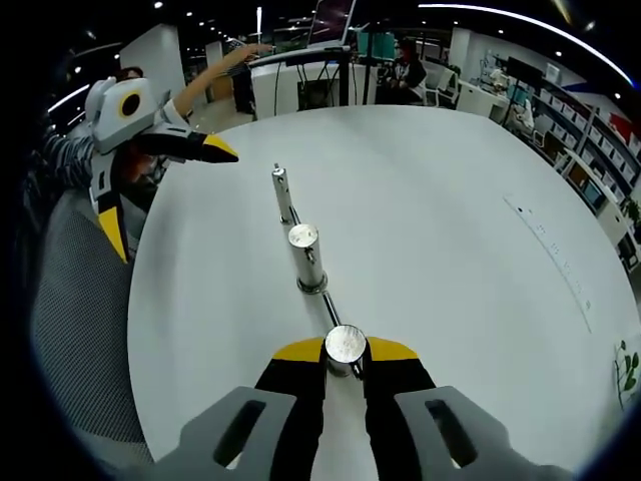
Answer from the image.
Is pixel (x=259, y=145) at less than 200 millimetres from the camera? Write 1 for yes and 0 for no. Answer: 0
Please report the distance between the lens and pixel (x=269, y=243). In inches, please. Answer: 8.3 inches
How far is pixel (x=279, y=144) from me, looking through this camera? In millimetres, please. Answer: 347 millimetres
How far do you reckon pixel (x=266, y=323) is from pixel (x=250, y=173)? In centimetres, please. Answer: 22.7 centimetres
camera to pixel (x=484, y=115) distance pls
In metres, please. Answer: 2.196 metres
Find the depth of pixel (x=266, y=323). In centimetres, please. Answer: 16.1 centimetres
